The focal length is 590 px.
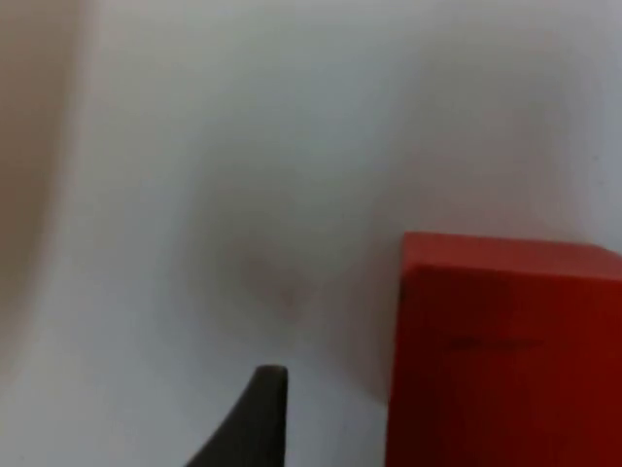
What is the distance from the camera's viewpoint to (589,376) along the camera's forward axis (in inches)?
4.06

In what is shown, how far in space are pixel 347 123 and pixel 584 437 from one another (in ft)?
0.30

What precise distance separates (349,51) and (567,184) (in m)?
0.07

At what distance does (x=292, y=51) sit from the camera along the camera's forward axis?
0.515ft

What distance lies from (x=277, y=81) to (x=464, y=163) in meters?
0.05

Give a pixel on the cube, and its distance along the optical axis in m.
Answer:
[505,351], 0.105 m

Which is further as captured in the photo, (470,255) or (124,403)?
(124,403)

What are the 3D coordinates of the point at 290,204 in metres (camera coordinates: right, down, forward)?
(-0.005, -0.012, 0.161)

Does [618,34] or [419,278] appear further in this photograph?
[618,34]

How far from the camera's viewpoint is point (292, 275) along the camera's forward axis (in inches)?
6.43

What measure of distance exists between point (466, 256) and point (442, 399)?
0.03m

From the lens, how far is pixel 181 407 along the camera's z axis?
0.568ft

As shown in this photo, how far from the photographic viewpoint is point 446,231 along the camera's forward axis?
0.15 meters

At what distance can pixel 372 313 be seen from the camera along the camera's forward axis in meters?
0.16

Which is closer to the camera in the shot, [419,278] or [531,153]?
[419,278]

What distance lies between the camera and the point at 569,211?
14.9 cm

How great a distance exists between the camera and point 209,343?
170 millimetres

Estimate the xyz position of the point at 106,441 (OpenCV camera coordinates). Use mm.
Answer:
(-61, 57, 178)
